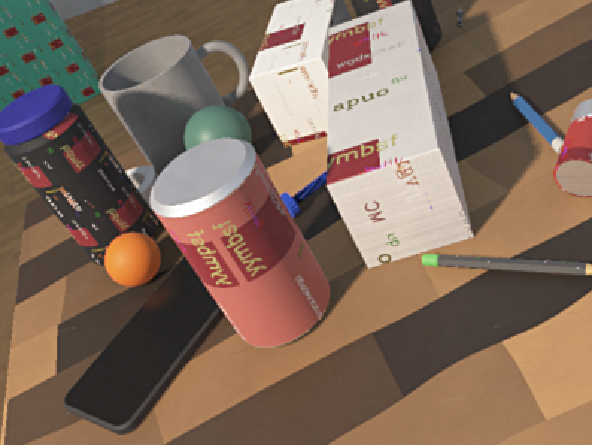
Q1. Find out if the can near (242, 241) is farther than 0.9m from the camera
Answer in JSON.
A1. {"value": false}

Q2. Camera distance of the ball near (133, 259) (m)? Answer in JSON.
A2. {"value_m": 0.577}

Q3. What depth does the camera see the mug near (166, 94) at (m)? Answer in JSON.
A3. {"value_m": 0.662}

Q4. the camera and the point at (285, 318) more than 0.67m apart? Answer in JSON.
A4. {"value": false}

